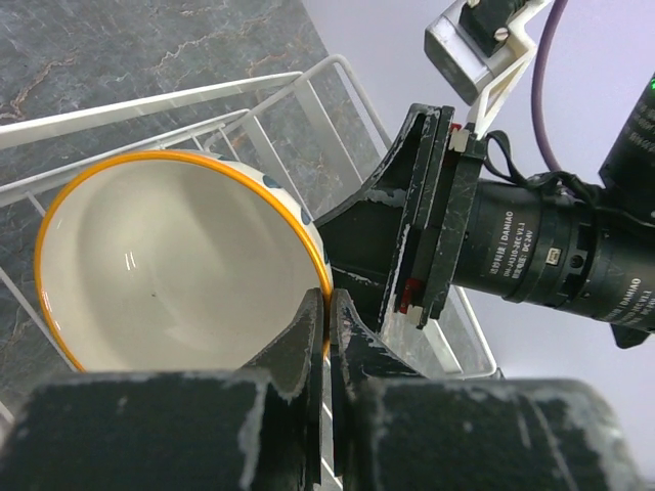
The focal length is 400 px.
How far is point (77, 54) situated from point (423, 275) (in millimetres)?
262

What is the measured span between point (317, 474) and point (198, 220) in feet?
0.407

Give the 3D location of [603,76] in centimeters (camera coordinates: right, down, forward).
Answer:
(33.6, -21.1, 49.3)

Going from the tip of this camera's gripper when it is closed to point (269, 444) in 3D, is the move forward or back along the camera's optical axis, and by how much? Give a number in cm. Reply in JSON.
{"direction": "back", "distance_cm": 11.2}

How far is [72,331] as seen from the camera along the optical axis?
0.541 feet

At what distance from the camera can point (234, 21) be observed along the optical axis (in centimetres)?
41.1

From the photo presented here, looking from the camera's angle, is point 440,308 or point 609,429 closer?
point 609,429

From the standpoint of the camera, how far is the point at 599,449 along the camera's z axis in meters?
0.030

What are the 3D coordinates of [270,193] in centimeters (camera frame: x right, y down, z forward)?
(-2.2, -1.8, 13.8)

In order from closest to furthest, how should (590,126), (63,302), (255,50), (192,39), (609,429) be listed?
(609,429)
(63,302)
(192,39)
(255,50)
(590,126)

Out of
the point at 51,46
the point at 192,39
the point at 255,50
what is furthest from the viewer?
the point at 255,50

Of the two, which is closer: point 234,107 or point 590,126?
point 234,107

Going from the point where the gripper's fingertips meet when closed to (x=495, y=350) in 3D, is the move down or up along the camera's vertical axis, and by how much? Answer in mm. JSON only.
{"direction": "down", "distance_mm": 172}

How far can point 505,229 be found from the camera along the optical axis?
17.7 cm

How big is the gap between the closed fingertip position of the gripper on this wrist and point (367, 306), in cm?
4.1

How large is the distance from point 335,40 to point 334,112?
14.4cm

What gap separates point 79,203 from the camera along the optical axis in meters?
0.146

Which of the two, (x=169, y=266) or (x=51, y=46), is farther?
(x=51, y=46)

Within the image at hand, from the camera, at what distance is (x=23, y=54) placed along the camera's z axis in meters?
0.231

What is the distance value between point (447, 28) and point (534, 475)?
19.5 centimetres

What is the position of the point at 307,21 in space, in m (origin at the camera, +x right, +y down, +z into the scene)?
(-0.036, -0.307, 0.547)

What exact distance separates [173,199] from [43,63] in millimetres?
161

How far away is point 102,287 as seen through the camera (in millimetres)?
171

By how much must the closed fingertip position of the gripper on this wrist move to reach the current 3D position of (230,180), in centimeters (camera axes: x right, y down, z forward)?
(-3.7, -4.4, 0.3)

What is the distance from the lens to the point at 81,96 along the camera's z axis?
25.1cm

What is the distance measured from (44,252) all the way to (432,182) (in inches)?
6.04

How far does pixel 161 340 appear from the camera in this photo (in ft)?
0.594
